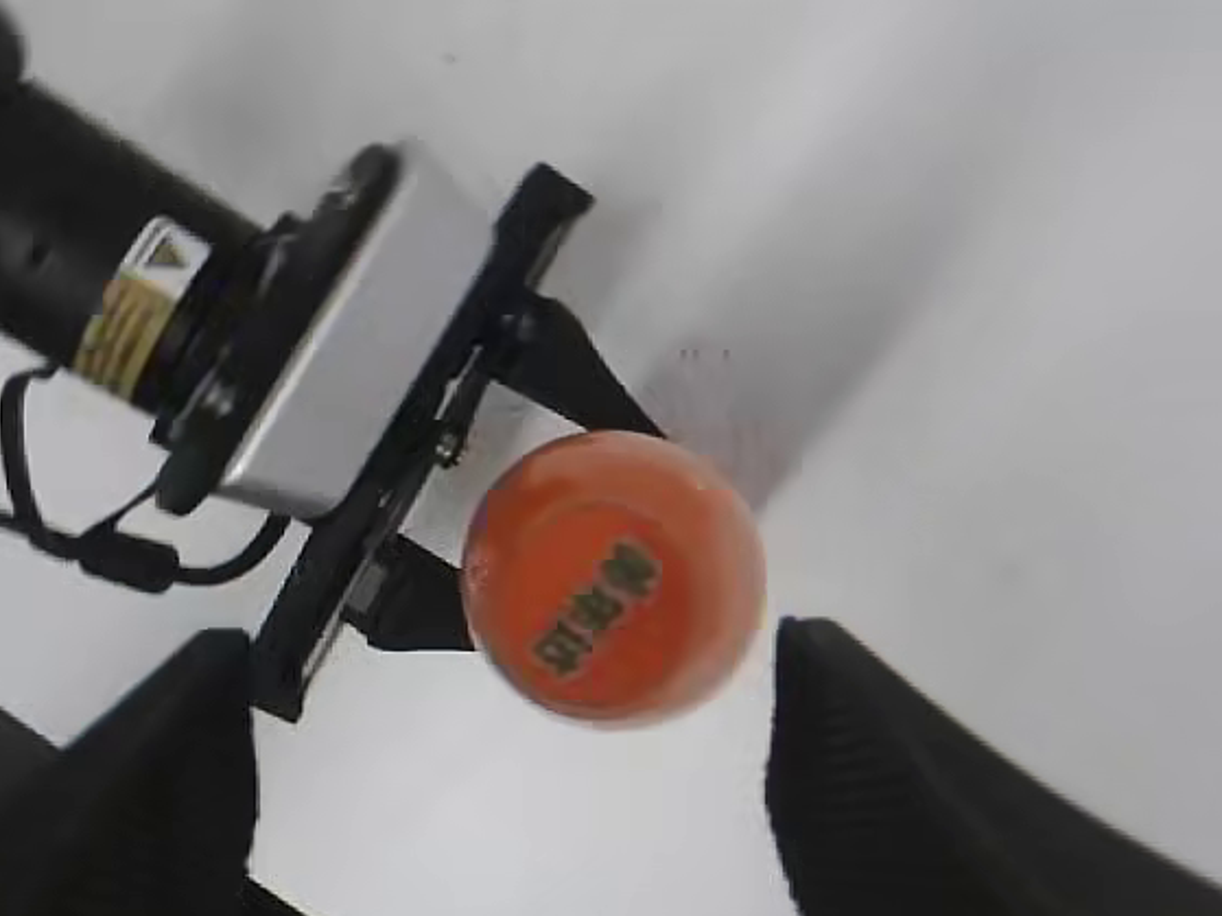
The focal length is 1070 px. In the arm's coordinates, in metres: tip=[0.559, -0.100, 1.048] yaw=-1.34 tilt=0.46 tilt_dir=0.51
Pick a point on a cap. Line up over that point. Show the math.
Cap: at (615, 573)
Going straight down, the gripper lands at: (547, 663)
Error right in the image ≈ 0.010 m
Error up in the image ≈ 0.013 m
Image right, in the arm's axes = (cos(yaw), sin(yaw)) = (cos(-1.34), sin(-1.34)) = (0.229, -0.973)
Image up, in the arm's axes = (-sin(yaw), cos(yaw)) = (0.973, 0.229)
Move = error right * image right + error up * image up = 0.010 * (0.229, -0.973) + 0.013 * (0.973, 0.229) = (0.015, -0.007) m
New position = tip + move = (0.559, -0.100) + (0.015, -0.007) = (0.574, -0.107) m
Distance to move = sqrt(0.015^2 + (-0.007)^2) = 0.017 m
Lined up already (within 0.02 m)? 0.017 < 0.02, so yes
